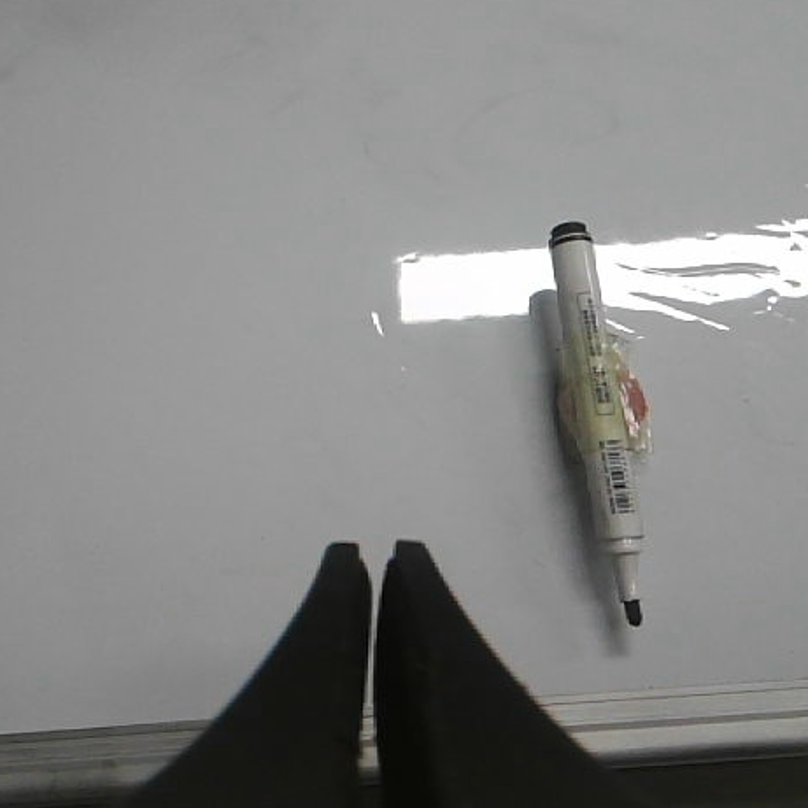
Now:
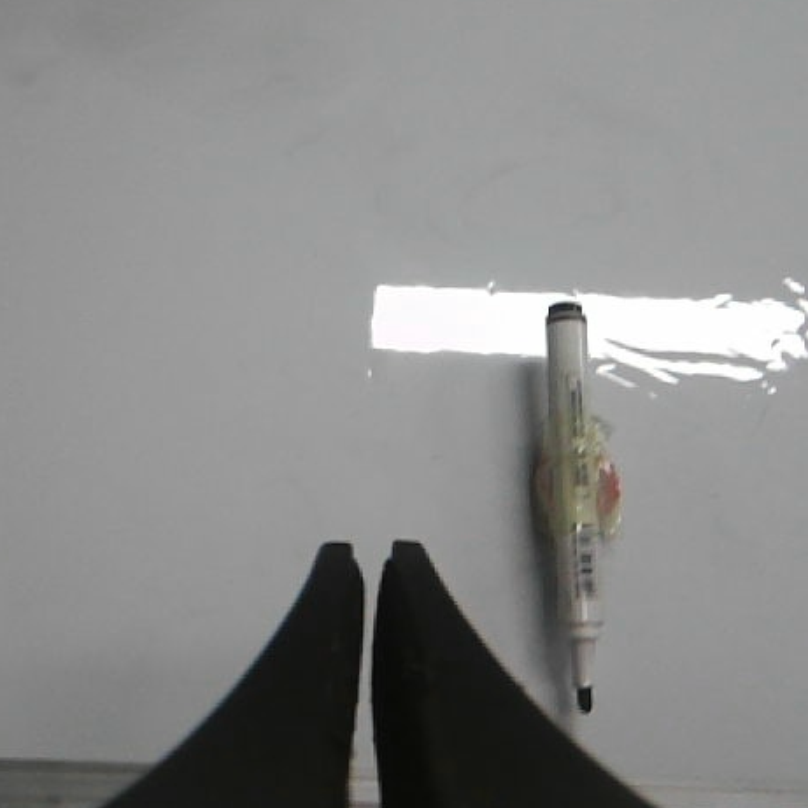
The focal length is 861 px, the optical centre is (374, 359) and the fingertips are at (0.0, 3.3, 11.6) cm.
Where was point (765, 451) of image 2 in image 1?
[797, 354]
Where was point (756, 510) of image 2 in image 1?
[794, 412]
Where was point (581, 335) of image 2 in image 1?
[587, 255]
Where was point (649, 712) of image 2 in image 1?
[702, 619]
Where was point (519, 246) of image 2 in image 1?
[519, 180]
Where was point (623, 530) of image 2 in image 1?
[654, 443]
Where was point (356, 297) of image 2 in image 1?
[361, 255]
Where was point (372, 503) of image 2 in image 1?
[397, 453]
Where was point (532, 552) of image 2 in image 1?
[563, 476]
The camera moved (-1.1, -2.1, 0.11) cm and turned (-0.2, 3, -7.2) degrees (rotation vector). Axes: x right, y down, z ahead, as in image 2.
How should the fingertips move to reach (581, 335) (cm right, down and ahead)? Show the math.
Match in image 1: (587, 255)
Lens distortion: small
Without the rotation = (587, 255) rotated by (0.2, -3, 7.2) degrees = (551, 278)
Parallax in y = 278 - 335 = -57 px
Pixels from centre = 278 - 359 = -81 px
Depth = (focal length * move down - pixels from centre * move ahead) / parallax = (861 * (-2.1) - (-81) * 0.11) / (-57) = (-1808.1 - (-8.91)) / (-57) = -1799.19 / (-57) = 31.6 cm
Right of the camera = (x - centre x) * depth / focal length = (581 - 374) * 31.6 / 861 = 7.6 cm
Down from the camera = (y - centre y) * depth / focal length = (335 - 359) * 31.6 / 861 = -0.9 cm
Offset = (right, down, depth) - fingertips = (7.6, -0.9, 31.6) - (0.0, 3.3, 11.6) = (7.6, -4.2, 20.0) cm
Between the fingers? no
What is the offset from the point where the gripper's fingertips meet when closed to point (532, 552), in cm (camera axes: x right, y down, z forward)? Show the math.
Match in image 1: (563, 476)
Lens distortion: small
Without the rotation = (563, 476) rotated by (0.2, -3, 7.2) degrees = (501, 492)
Parallax in y = 492 - 552 = -60 px
Pixels from centre = 492 - 359 = 133 px
Depth = (focal length * move down - pixels from centre * move ahead) / parallax = (861 * (-2.1) - 133 * 0.11) / (-60) = (-1808.1 - 14.63) / (-60) = -1822.73 / (-60) = 30.4 cm
Right of the camera = (x - centre x) * depth / focal length = (532 - 374) * 30.4 / 861 = 5.6 cm
Down from the camera = (y - centre y) * depth / focal length = (552 - 359) * 30.4 / 861 = 6.8 cm
Offset = (right, down, depth) - fingertips = (5.6, 6.8, 30.4) - (0.0, 3.3, 11.6) = (5.6, 3.5, 18.8) cm
Between the fingers? no
